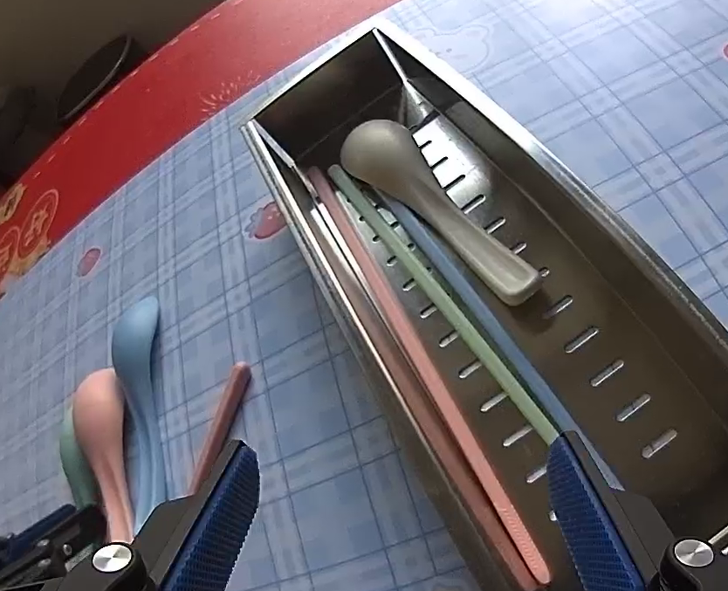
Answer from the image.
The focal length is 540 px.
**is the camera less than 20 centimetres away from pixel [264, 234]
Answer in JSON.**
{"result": false}

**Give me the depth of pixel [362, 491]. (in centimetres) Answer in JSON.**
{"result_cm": 19.5}

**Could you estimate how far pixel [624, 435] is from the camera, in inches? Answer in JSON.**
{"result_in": 6.3}

